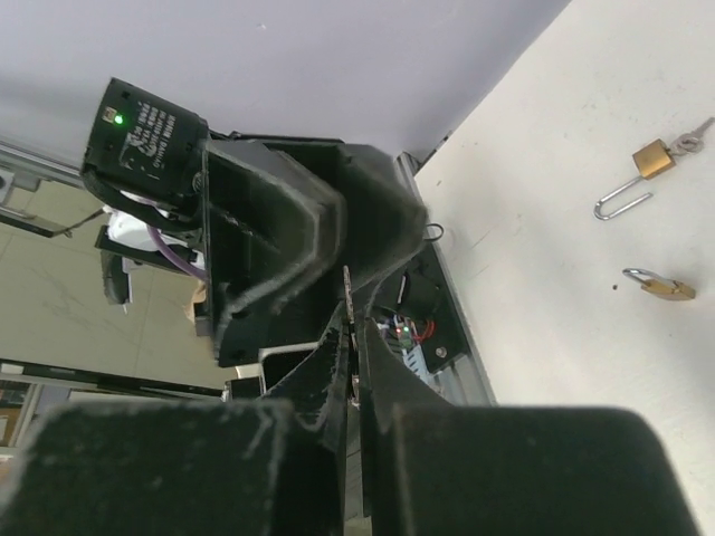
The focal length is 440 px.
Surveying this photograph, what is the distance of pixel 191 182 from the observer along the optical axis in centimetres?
23.5

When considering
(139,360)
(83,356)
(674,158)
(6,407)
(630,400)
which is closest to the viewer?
(630,400)

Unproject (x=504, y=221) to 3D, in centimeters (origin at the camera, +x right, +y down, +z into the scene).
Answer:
(18.2, -6.2, 54.6)

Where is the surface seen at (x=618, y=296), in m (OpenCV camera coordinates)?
(0.243, 0.024, 0.405)

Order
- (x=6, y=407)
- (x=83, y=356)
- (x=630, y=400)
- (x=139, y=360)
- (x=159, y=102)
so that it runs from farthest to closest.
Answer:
(x=139, y=360), (x=83, y=356), (x=6, y=407), (x=630, y=400), (x=159, y=102)

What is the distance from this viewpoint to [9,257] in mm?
2393

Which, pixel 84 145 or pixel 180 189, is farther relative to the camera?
pixel 84 145

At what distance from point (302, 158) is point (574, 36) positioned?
0.52 metres

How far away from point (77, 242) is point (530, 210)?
2903 millimetres

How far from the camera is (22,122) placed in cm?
64.2

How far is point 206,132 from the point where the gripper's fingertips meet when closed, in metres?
0.16

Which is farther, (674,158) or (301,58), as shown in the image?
(301,58)

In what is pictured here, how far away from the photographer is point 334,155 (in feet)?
0.60

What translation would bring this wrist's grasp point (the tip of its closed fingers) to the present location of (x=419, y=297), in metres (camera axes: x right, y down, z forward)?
(0.081, 0.017, 0.422)

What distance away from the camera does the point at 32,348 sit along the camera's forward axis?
2.25m

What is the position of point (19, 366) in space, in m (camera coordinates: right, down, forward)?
(-1.716, 0.484, 2.173)

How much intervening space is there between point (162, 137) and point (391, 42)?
1.699 feet

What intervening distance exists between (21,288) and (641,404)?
288.7 centimetres

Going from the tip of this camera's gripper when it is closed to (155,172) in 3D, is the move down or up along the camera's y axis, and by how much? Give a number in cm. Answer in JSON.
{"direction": "up", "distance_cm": 7.0}

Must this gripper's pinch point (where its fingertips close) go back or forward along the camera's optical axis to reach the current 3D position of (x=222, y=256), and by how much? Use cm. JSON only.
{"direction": "forward", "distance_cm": 2.9}

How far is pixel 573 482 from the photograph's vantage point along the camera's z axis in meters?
0.03

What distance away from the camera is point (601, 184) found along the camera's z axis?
45.1cm

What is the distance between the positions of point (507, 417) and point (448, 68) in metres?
0.75

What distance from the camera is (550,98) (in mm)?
541

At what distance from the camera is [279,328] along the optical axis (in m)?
0.21

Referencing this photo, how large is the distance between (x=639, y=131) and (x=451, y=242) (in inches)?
10.12
